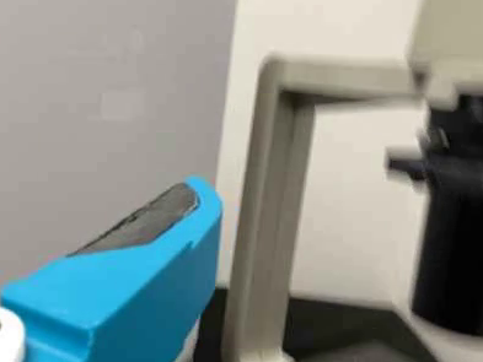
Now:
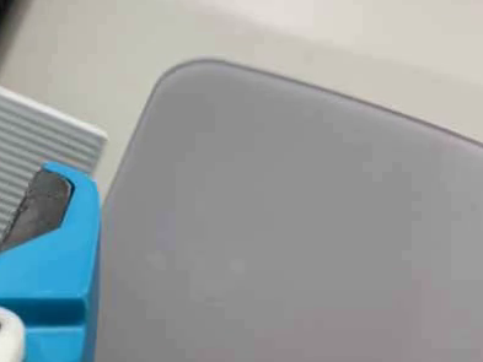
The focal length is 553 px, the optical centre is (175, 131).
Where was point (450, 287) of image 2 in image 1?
out of view
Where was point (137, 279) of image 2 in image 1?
out of view
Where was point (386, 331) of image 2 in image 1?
[100, 9]
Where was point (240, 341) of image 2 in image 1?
out of view
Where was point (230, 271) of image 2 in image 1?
out of view
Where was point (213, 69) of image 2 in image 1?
out of view
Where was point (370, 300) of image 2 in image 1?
out of view
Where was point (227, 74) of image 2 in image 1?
out of view
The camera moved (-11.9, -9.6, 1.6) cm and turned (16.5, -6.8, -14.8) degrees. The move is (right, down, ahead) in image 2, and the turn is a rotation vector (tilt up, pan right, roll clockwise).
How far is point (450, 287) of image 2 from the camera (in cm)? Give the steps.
Same point in image 1: out of view, so can't triangulate
Depth by eye ≈ 32.1 cm
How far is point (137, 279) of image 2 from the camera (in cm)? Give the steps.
Same point in image 1: out of view, so can't triangulate
Depth by eye ≈ 34.5 cm
